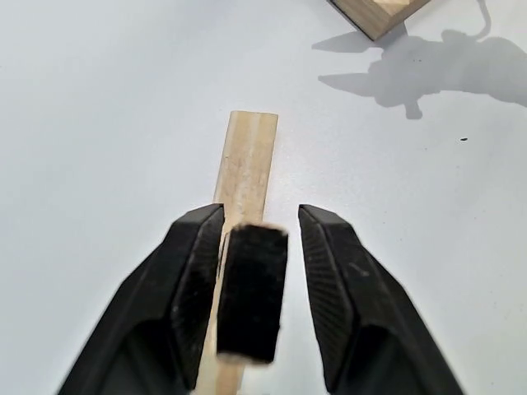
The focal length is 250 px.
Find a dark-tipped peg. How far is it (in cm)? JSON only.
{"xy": [251, 291], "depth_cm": 8.4}
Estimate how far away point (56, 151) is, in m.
0.187
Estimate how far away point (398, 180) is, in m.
0.207
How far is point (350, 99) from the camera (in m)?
0.217
